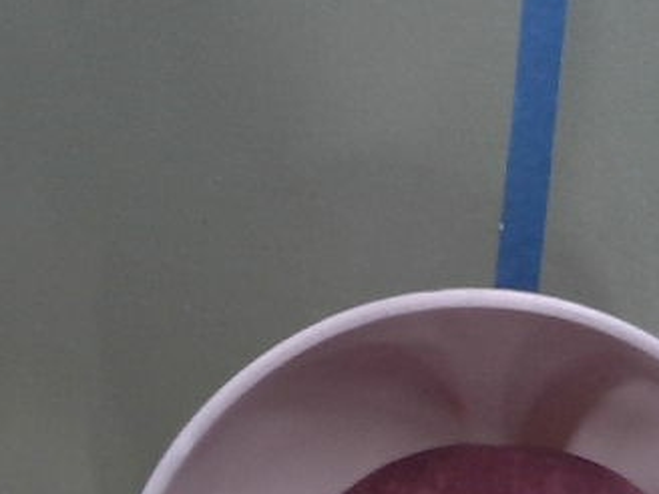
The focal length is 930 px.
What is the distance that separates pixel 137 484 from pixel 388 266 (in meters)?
0.07

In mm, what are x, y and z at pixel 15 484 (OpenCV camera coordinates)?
(-70, 54, 220)

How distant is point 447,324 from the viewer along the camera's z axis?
174 millimetres

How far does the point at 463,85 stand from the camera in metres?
0.21

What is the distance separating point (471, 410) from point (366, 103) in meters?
0.07

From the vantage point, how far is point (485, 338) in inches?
6.93

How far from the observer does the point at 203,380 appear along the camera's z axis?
0.22m

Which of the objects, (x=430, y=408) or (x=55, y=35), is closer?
(x=430, y=408)

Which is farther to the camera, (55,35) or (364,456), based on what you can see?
(55,35)

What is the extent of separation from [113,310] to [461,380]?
3.23 inches

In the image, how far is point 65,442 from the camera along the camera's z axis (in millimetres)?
219

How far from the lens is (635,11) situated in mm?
203

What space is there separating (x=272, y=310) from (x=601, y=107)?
8.7 centimetres

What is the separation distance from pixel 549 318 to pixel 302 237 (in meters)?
0.07

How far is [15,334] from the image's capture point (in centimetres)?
21.9

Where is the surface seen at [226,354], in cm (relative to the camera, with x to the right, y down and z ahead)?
(-2.3, 2.4, 21.5)

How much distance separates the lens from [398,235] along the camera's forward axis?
0.21 m

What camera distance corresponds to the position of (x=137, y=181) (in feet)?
0.70

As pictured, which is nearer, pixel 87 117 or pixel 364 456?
pixel 364 456

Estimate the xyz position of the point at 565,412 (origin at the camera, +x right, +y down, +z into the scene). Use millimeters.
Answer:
(46, 33, 181)

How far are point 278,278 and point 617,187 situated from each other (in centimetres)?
7.9
